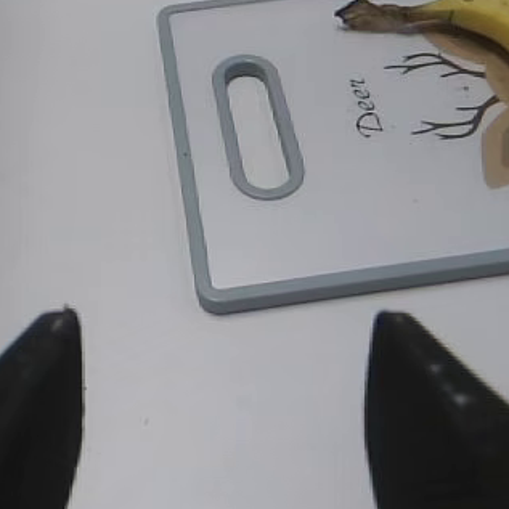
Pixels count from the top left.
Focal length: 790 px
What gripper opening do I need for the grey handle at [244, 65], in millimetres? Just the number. 40
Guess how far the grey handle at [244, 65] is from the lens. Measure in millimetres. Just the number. 482
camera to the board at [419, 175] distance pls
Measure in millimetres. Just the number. 421
